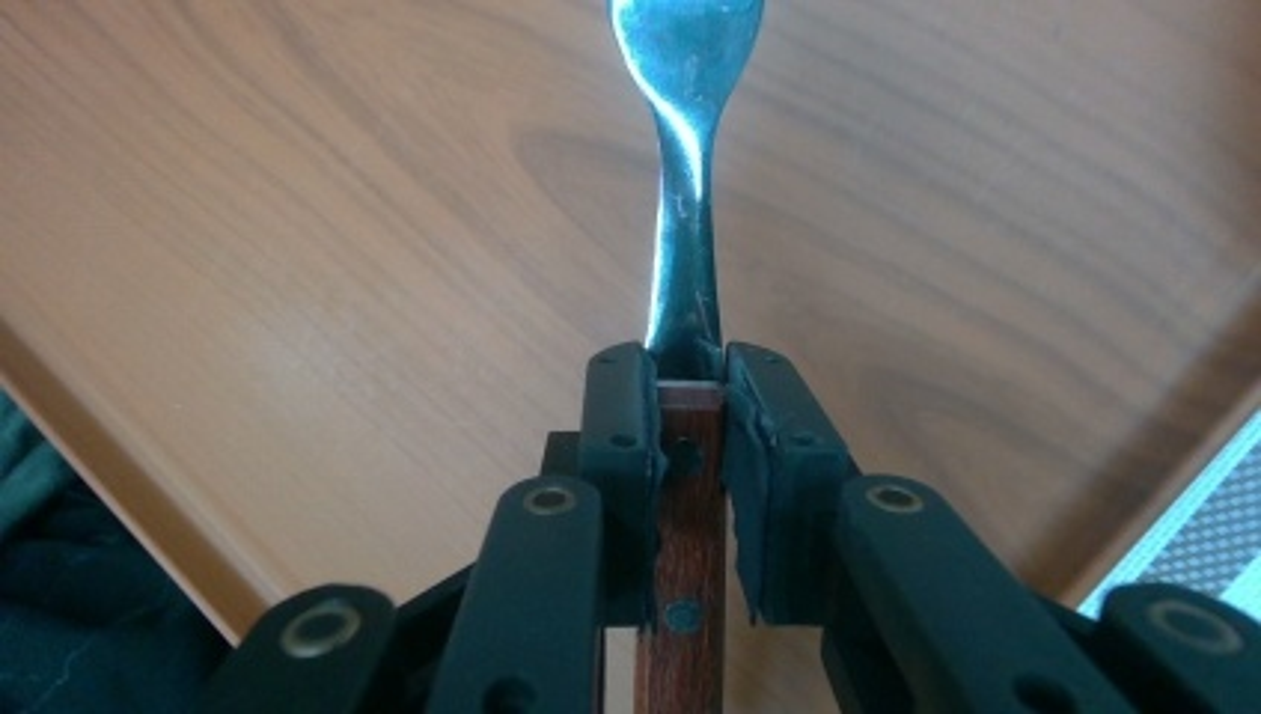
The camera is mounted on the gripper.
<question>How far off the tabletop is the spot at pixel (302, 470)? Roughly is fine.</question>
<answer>Approx. 0 cm</answer>
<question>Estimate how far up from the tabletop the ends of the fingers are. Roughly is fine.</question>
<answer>Approx. 4 cm</answer>
